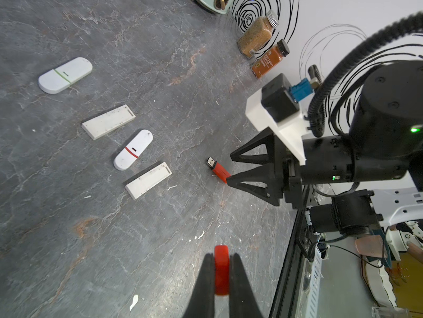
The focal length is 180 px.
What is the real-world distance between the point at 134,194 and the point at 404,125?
0.25 m

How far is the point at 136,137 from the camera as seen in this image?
0.22 m

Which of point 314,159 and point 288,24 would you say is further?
point 288,24

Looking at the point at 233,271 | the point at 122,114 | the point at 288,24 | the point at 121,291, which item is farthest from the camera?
the point at 288,24

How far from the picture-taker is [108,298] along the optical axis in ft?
0.54

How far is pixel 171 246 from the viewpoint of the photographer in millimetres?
215

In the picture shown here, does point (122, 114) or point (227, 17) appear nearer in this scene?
point (122, 114)

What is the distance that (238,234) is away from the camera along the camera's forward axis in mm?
291

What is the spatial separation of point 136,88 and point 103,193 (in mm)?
142

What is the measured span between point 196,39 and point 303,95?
0.33m

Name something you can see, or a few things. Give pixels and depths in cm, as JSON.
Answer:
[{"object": "drive", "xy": [218, 171], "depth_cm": 29.6}, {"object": "red cover", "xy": [221, 271], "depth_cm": 8.6}]

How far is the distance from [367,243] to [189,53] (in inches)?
32.91

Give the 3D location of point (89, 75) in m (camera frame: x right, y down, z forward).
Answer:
(-0.144, -0.092, 0.219)

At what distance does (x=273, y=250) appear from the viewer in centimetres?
33.5

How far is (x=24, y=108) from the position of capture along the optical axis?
0.17 meters

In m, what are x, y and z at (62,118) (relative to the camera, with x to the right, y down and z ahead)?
(-0.150, -0.038, 0.188)

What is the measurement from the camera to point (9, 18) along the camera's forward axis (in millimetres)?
188

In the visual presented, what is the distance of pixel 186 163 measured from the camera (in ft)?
0.88
